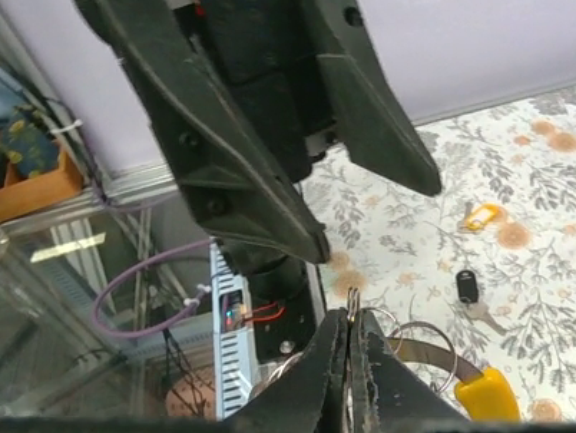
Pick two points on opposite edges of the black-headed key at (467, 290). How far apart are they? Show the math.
Actual size ≈ 4.2 cm
Edges: (464, 269), (470, 305)
Size in pixels = √((470 − 464)² + (305 − 269)²) = 36 px
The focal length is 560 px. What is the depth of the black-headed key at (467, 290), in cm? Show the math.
Distance from the camera = focal length × actual size / size in pixels = 560 × 4.2 / 36 = 65.3 cm
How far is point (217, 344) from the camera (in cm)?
63.2
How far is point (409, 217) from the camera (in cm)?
70.9
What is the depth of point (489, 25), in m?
0.801
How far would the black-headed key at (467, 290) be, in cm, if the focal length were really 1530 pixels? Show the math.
Distance from the camera = focal length × actual size / size in pixels = 1530 × 4.2 / 36 = 178.5 cm
